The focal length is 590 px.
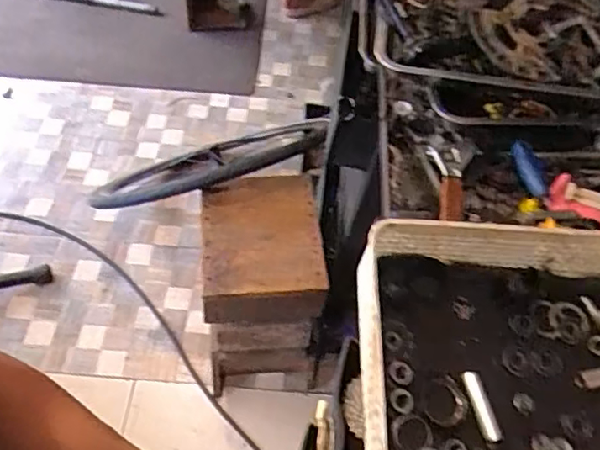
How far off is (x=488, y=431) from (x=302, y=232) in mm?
763

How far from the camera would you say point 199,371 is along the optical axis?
1.47 m

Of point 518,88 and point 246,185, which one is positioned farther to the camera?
point 246,185

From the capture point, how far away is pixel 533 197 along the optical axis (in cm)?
72.0

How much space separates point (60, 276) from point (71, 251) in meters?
0.09

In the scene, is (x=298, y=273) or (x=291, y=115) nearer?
(x=298, y=273)

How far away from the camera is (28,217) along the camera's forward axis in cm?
167.2

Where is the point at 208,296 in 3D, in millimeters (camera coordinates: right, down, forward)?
(-182, 142, 1178)

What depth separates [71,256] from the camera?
1616 millimetres

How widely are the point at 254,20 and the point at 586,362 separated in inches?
76.88

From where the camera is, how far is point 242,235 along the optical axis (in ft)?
3.97

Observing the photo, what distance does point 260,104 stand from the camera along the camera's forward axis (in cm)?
197.6

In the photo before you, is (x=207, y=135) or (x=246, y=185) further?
(x=207, y=135)

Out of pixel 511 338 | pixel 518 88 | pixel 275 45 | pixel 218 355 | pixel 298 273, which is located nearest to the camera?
pixel 511 338

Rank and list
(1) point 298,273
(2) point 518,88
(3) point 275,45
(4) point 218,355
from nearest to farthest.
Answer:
(2) point 518,88 < (1) point 298,273 < (4) point 218,355 < (3) point 275,45

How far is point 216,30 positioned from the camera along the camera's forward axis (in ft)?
7.35

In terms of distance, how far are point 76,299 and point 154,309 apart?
8.05 inches

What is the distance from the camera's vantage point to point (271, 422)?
1396mm

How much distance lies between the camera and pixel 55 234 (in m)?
1.65

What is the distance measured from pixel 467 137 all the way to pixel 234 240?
578 millimetres

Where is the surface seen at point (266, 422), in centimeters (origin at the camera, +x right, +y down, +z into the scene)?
(-7.8, 46.5, 139.6)

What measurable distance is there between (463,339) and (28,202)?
4.907ft

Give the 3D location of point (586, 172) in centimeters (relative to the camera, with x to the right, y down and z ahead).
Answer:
(37.3, -6.8, 76.8)
